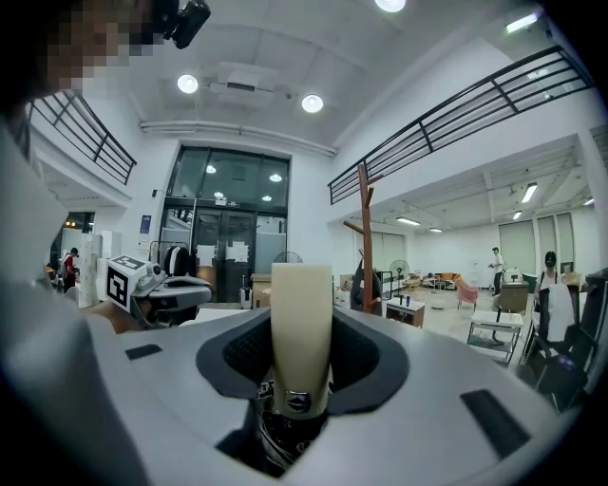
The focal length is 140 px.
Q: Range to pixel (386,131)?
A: 235.4 centimetres
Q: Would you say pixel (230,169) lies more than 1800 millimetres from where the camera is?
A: yes
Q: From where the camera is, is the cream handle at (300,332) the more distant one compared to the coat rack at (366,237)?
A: no
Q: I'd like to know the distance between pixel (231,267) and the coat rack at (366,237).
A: 369.0 centimetres
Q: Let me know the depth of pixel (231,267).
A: 344.7 centimetres
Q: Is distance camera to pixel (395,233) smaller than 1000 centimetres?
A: yes
